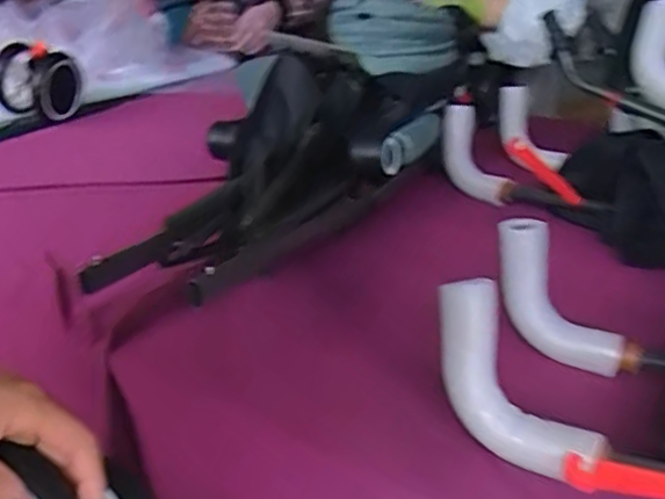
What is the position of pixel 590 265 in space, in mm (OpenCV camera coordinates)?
(352, 21, 949)

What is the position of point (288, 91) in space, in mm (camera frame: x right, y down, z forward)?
(-60, -216, 948)

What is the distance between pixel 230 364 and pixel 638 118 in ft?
2.06

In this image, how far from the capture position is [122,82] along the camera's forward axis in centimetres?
139.9

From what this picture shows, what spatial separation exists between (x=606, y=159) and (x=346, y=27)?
41.9 centimetres

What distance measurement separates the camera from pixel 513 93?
1.10 m

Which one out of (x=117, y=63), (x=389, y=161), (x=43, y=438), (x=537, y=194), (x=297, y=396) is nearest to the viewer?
(x=43, y=438)

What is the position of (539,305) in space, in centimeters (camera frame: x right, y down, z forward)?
(21.7, 5.9, 72.9)

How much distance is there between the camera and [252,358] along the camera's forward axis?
0.71 metres

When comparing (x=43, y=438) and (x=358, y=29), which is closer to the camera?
(x=43, y=438)

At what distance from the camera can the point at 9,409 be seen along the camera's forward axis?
1.232ft

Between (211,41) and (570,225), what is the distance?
1.04 m

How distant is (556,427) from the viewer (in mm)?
571

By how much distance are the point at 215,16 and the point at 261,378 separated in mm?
1206

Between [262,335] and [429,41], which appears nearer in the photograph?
[262,335]

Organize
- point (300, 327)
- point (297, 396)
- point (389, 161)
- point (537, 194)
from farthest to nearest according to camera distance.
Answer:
point (537, 194) > point (389, 161) > point (300, 327) > point (297, 396)

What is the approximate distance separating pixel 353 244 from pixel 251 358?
27.6 centimetres

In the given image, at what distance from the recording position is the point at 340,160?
0.93 m

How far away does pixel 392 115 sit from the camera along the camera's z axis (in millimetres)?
968

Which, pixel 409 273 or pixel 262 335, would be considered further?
pixel 409 273

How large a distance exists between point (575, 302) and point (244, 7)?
1.06 m

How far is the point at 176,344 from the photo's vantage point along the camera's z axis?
717 mm

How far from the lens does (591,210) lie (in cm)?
97.3
